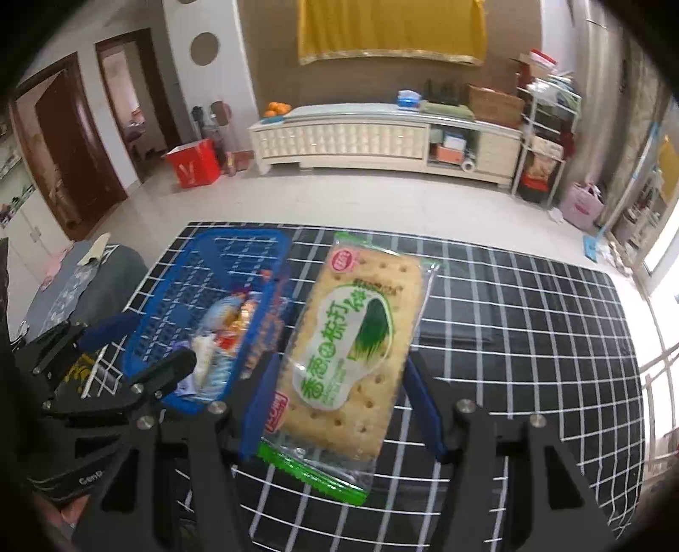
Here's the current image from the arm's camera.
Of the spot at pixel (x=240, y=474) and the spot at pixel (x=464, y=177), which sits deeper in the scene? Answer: spot at pixel (x=464, y=177)
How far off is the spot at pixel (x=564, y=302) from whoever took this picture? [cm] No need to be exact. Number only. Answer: 36
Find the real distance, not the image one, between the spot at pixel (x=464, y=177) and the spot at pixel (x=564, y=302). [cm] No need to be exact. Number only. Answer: 137
